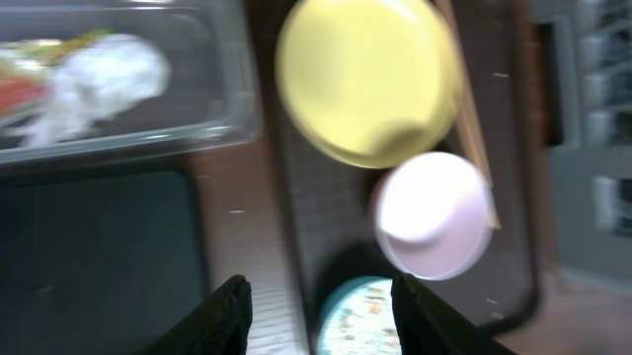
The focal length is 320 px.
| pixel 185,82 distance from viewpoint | 282 millimeters |
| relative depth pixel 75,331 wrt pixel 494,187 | -107 millimeters |
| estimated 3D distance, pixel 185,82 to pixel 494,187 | 347 millimeters |
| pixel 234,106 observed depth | 290 millimeters |
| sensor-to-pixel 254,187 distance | 302 millimeters |
